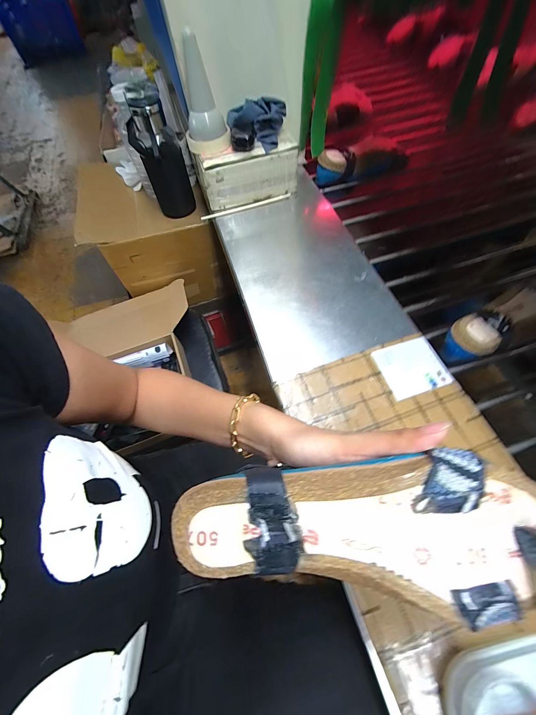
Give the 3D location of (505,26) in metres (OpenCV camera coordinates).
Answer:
(0.496, -0.691, 0.582)

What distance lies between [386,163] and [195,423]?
2.530 ft

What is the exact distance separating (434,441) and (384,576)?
8.1 cm

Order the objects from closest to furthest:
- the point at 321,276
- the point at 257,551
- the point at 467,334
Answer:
1. the point at 257,551
2. the point at 467,334
3. the point at 321,276

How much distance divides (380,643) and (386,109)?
1.235 m

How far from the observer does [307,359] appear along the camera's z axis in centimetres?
40.7

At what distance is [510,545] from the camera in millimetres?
159

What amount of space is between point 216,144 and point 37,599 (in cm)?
65.4

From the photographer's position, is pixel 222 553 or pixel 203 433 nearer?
pixel 222 553

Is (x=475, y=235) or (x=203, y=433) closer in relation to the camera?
(x=203, y=433)

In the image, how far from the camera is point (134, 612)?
0.624ft

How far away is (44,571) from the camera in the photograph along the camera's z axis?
0.505 feet

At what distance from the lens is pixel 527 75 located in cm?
84.0

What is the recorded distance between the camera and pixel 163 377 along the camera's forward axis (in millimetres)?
328

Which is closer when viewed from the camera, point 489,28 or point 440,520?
point 440,520

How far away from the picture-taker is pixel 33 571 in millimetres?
150

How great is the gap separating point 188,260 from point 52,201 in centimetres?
207.3

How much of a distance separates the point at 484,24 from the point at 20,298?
987mm

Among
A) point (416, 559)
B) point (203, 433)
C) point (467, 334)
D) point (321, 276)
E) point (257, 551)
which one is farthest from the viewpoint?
point (321, 276)

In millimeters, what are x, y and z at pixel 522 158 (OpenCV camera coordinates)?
(640, -501, 701)

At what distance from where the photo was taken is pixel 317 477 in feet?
0.580

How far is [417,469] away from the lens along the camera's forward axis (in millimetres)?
158

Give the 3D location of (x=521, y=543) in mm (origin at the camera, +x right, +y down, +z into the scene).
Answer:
(141, 103, 155)
